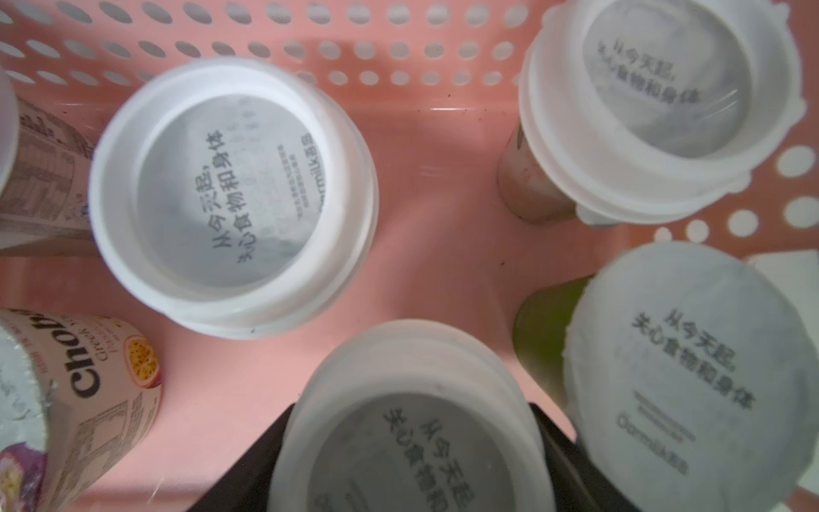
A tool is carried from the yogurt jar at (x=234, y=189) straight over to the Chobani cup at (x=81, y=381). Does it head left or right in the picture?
left

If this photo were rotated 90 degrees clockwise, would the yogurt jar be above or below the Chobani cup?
below

